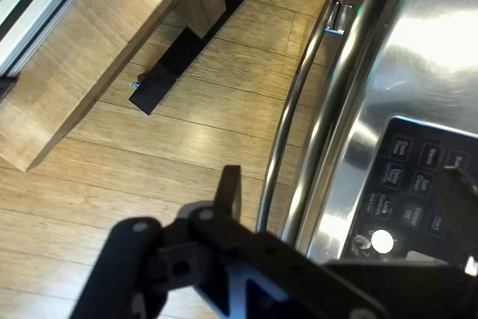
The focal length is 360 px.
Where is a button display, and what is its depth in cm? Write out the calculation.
Position in the image: (431, 151)
Endpoints: (427, 168), (433, 144)
Size in pixels = sqrt((433 - 427)^2 + (168 - 144)^2) = 25 px
Physical size ≈ 1.9 cm
Distance from the camera = focal length * physical size / size in pixels = 360 * 1.9 / 25 = 27.4 cm
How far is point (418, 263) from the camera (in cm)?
9.9
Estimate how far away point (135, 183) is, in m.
1.170
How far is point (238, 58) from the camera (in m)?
1.127
